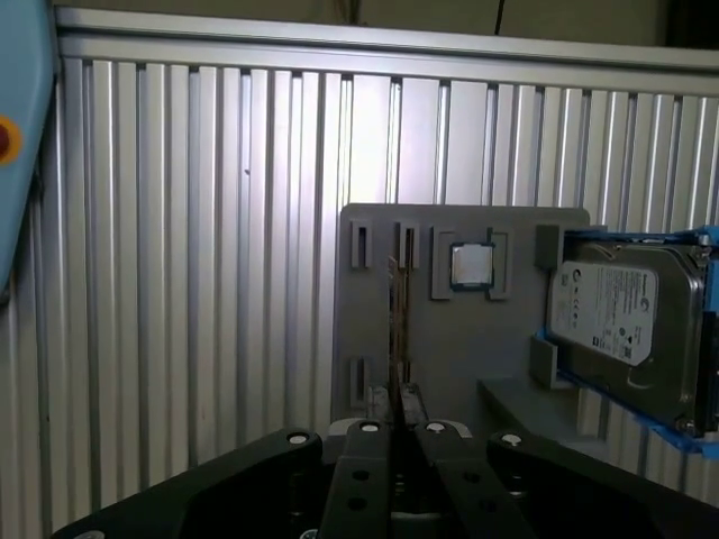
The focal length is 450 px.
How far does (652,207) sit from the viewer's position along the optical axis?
37.3 centimetres

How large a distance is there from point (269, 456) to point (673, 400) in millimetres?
232

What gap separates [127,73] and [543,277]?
36.5 centimetres

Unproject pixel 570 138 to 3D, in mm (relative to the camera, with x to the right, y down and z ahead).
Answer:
(172, -112, 362)

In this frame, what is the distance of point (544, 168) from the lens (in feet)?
1.192

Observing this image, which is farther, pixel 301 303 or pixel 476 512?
pixel 301 303

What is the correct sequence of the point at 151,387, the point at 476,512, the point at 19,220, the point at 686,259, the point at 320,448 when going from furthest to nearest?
the point at 151,387 > the point at 19,220 > the point at 686,259 > the point at 320,448 > the point at 476,512

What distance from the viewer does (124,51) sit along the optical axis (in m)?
0.334

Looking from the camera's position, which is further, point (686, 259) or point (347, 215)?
point (347, 215)

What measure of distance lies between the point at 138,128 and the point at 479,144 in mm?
269

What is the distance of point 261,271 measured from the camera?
35.7 centimetres

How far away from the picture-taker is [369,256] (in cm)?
33.4

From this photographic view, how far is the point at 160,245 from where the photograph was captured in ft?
1.150

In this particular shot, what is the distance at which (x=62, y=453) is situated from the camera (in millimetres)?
361

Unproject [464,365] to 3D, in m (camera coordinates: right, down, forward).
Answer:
(0.086, 0.075, 0.367)

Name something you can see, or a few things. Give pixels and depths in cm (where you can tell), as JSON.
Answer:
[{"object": "ram", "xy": [396, 316]}, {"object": "holder plate", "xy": [371, 338], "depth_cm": 35.9}]

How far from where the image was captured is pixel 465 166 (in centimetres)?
35.9

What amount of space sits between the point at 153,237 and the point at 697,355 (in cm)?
36.5
